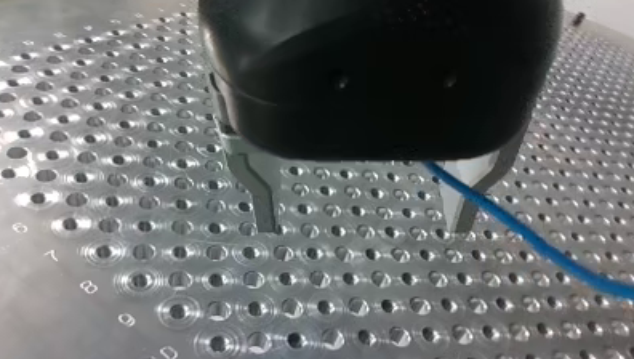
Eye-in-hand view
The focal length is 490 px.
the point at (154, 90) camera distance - 28 centimeters
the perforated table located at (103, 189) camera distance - 22 centimeters
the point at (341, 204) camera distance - 24 centimeters
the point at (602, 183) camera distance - 32 centimeters
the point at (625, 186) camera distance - 32 centimeters
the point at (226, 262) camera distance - 20 centimeters
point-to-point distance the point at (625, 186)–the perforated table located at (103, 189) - 32 centimeters
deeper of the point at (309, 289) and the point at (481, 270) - the point at (481, 270)
